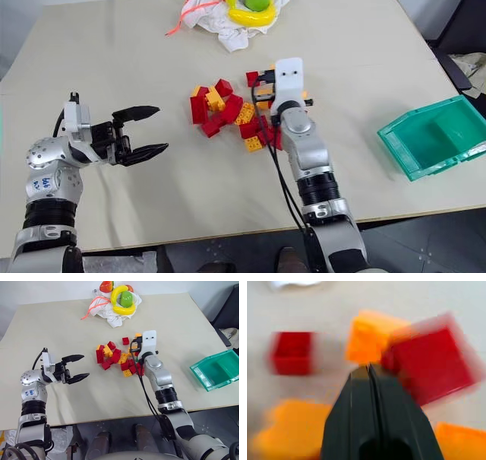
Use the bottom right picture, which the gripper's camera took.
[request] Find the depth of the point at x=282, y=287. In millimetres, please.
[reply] 232mm
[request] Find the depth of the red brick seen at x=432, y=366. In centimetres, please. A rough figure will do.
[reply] 9cm
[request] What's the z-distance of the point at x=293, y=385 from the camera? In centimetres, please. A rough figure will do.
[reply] 15cm
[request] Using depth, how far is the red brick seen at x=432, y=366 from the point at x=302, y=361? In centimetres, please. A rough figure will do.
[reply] 9cm
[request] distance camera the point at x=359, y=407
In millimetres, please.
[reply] 65mm
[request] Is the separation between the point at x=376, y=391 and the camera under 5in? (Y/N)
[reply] Y
